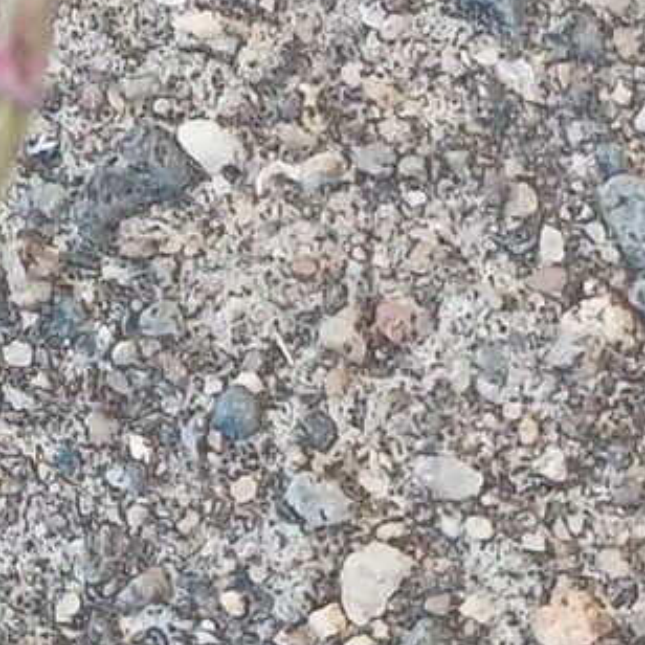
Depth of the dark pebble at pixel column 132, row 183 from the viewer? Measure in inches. Depth: 10.5 inches.
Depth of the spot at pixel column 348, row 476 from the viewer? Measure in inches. Depth: 10.3 inches.
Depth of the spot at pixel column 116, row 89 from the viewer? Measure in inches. Depth: 10.6 inches.
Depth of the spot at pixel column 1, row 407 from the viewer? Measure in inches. Depth: 10.5 inches.
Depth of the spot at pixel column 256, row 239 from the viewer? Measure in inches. Depth: 10.5 inches.
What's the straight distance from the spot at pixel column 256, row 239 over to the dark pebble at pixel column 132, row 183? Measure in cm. Best guess: 1.1 centimetres.
